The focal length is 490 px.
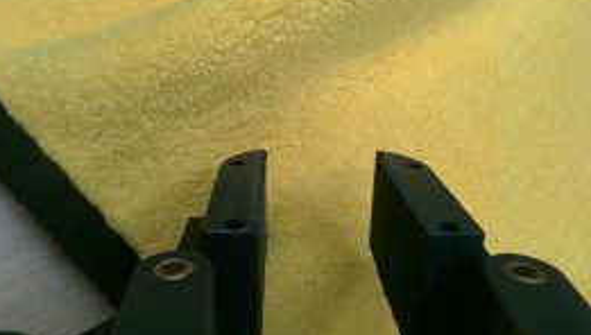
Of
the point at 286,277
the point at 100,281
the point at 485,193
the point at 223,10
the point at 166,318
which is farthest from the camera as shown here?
the point at 485,193

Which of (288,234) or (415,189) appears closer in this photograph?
(415,189)

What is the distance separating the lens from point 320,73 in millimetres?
154

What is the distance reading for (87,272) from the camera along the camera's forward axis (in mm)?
91

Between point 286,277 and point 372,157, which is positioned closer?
point 286,277

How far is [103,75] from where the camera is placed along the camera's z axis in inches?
3.97

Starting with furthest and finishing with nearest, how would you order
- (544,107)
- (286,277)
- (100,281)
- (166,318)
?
(544,107) > (286,277) > (100,281) > (166,318)

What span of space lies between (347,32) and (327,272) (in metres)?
0.082

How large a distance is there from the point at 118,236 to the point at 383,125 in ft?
0.311

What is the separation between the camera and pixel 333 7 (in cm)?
15.9

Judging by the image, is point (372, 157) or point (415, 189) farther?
point (372, 157)

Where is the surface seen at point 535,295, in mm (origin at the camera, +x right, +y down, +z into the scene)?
(32, 17, 66)

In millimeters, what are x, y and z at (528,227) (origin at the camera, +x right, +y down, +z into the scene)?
(76, 20, 164)

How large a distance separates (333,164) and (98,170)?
0.220ft

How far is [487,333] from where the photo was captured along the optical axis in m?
0.070

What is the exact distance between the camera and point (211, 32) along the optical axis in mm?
131

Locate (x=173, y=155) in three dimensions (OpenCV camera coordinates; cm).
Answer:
(-2.8, -0.3, 11.2)

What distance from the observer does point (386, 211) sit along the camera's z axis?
97 millimetres

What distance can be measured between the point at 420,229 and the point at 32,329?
0.258 ft

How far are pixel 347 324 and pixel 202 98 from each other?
64 millimetres

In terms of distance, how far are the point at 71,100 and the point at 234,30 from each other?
0.052 meters

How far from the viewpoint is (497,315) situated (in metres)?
0.066

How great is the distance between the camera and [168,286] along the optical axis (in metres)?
0.066
